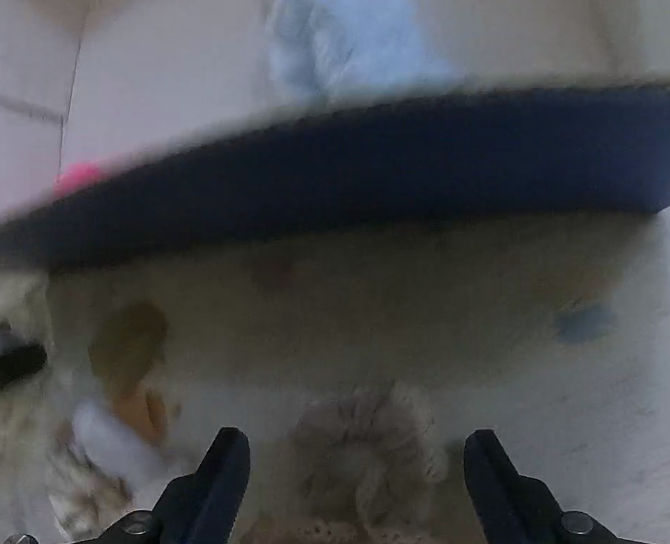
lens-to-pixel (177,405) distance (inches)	6.6
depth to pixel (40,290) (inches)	9.2
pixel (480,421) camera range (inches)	4.8
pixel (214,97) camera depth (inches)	7.8
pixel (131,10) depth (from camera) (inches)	9.4
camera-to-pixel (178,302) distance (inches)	7.2
